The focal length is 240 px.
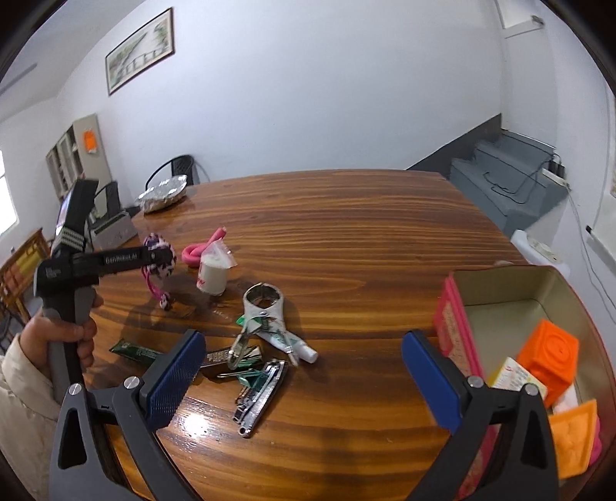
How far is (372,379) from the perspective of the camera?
0.18m

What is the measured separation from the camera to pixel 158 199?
58.2cm

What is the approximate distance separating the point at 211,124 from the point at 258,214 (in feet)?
5.90

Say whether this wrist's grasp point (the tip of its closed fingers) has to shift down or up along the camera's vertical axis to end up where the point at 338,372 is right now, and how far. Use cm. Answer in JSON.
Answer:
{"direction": "down", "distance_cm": 5.7}

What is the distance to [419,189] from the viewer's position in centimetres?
50.1

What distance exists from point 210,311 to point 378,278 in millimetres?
206

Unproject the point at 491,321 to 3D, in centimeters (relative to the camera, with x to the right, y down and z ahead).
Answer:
(20.6, 6.3, 19.0)

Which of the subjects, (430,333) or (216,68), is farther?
(216,68)

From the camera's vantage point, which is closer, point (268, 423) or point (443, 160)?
point (268, 423)

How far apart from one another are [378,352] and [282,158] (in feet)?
6.11

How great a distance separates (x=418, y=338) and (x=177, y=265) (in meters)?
0.37

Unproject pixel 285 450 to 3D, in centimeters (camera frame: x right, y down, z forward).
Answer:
(-1.2, 13.9, 13.5)

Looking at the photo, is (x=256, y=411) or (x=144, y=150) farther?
(x=144, y=150)

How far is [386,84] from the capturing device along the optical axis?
4.105 feet

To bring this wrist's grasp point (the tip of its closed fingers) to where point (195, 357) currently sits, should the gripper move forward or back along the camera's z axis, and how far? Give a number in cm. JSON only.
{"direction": "back", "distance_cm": 3.6}

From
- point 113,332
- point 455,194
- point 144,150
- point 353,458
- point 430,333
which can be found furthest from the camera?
point 144,150

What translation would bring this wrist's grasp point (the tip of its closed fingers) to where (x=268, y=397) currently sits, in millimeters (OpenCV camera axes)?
(-28, 71, 37)

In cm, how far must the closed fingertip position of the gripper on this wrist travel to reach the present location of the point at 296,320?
11.3

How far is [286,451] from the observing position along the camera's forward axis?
133 millimetres

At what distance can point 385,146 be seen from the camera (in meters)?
1.55

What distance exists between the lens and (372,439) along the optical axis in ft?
0.44

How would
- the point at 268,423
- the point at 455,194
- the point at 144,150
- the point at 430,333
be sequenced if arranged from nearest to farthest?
1. the point at 268,423
2. the point at 430,333
3. the point at 455,194
4. the point at 144,150

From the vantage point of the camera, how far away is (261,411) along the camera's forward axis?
0.518ft

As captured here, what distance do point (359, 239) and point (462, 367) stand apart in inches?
9.72

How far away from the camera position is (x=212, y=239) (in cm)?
34.3

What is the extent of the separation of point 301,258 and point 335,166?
1624 millimetres

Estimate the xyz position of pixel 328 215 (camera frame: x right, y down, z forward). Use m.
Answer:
(0.048, -0.088, 0.428)
